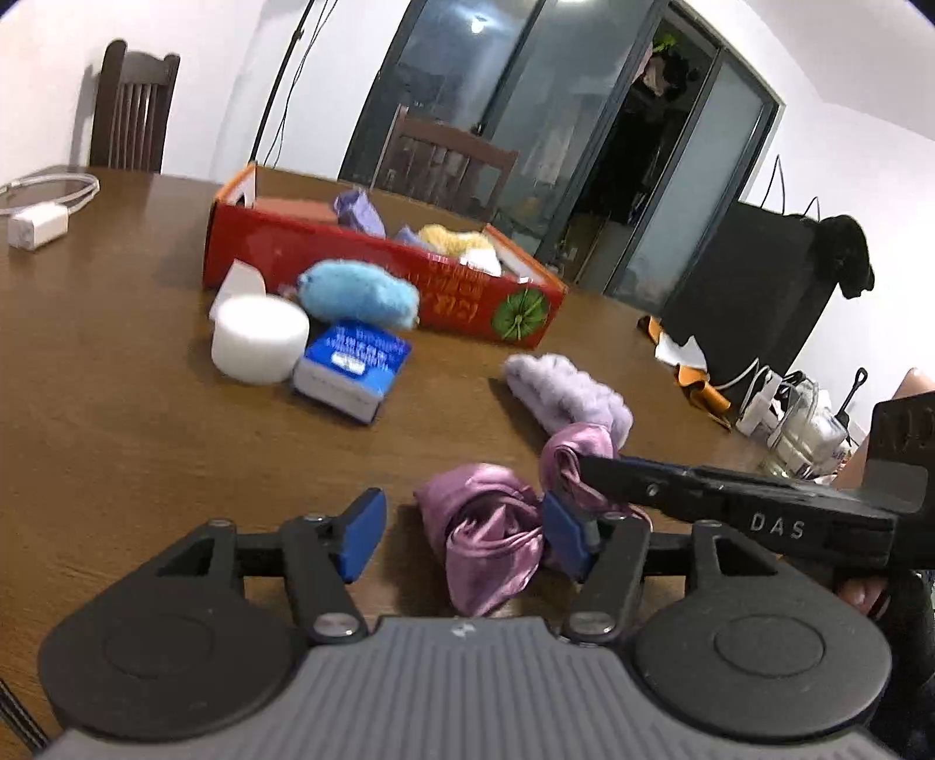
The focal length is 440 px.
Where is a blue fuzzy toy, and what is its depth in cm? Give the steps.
Pixel: (339, 289)
Endpoints: (355, 319), (361, 262)
Size in pixels = √((361 − 355)² + (319 − 262)²) = 57 px
Real size ≈ 3.8 cm
Distance from the camera = focal length × real size ÷ size in pixels = 440 × 3.8 ÷ 57 = 29.3 cm
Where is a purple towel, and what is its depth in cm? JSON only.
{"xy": [482, 515], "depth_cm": 16.4}
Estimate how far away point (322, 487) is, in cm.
19.7
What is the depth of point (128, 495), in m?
0.141
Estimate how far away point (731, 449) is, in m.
0.456
